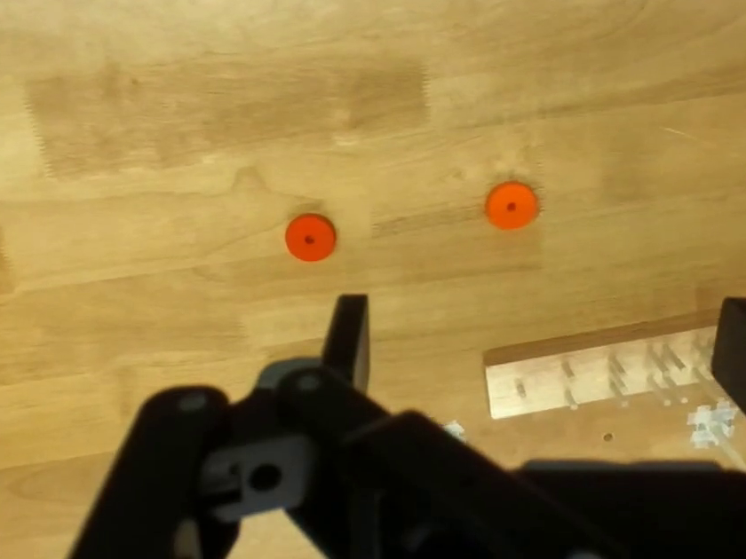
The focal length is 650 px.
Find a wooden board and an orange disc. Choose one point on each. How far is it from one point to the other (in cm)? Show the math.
Wooden board: at (126, 98), depth ~ 45.5 cm
Orange disc: at (312, 238), depth ~ 49.4 cm
Gap across the image ~ 15.7 cm
Depth gap = 49.4 - 45.5 = 3.9 cm
Total distance = sqrt(gap across the image**2 + depth gap**2) = sqrt(15.7**2 + 3.9**2) = 16.2 cm
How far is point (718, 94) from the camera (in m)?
0.492
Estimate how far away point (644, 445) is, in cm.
59.9
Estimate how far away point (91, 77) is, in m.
0.447
